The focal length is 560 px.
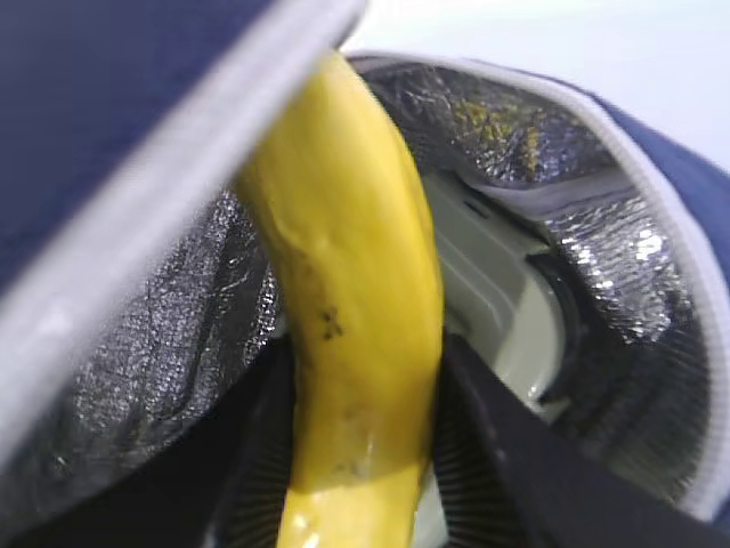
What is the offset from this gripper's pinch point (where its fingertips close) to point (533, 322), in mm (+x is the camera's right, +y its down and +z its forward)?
(48, -6, 38)

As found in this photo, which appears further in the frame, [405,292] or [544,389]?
[544,389]

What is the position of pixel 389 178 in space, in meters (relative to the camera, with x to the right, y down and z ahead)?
(0.004, -0.013, 0.095)

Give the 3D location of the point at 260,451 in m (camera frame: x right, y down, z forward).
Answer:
(-0.016, 0.029, 0.082)

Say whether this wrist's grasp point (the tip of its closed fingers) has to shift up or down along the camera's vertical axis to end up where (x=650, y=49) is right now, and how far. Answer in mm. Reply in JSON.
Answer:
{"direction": "up", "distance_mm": 98}

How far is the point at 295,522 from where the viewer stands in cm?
9.9

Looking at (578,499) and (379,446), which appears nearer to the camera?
(578,499)

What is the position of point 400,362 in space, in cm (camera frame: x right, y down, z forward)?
(0.6, 1.9, 9.6)

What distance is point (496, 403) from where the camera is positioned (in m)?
0.088

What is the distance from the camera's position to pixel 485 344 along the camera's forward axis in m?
0.168

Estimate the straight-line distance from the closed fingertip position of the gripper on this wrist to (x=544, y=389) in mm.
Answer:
64

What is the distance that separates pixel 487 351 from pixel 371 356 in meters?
0.081

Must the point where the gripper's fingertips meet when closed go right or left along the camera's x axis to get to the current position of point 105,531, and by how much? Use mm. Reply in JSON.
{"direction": "left", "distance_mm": 26}

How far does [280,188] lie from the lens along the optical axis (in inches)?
3.59

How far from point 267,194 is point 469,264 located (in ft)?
0.310

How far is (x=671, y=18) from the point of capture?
7.72 inches

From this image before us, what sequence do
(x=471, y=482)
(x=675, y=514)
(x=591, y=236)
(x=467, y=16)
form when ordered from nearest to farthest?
(x=675, y=514) < (x=471, y=482) < (x=591, y=236) < (x=467, y=16)

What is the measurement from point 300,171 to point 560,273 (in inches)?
3.60

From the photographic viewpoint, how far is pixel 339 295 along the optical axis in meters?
0.093

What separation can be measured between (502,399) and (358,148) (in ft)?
0.153

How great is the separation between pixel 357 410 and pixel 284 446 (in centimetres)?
1.6

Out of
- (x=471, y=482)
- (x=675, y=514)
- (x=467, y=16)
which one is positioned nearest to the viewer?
(x=675, y=514)

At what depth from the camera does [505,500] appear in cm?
6.5

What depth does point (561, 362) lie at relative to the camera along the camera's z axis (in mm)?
156

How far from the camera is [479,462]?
8.0cm

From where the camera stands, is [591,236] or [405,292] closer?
[405,292]

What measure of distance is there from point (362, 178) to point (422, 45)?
205 mm
